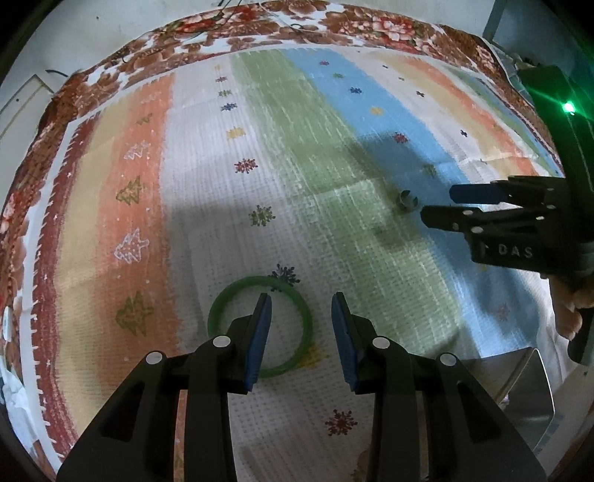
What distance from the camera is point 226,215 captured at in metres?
0.189

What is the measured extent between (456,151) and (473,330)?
0.236 metres

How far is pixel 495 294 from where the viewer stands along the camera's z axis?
16.5cm

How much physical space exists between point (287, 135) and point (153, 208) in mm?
162

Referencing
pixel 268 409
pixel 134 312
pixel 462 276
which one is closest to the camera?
pixel 268 409

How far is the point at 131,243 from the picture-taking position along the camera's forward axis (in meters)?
0.172

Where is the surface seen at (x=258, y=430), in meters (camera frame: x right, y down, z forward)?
(-0.029, 0.128, 0.116)

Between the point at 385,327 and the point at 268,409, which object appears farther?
the point at 385,327

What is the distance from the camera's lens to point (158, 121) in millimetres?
245

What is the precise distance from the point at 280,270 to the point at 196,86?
1.134ft

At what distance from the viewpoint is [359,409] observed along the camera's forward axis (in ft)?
0.420

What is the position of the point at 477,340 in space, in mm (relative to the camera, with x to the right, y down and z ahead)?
(162, 88, 148)

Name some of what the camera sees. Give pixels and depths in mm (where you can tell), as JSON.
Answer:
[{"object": "ring", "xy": [407, 200]}, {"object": "green bangle", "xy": [222, 303]}, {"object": "metal box", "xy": [531, 393]}, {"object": "cloth", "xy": [297, 148], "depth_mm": 225}]

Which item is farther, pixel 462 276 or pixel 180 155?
pixel 180 155

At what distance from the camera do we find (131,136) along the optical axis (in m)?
0.233

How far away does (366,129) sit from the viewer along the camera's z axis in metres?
0.245

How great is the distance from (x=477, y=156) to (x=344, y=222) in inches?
10.31

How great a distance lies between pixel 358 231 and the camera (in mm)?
187
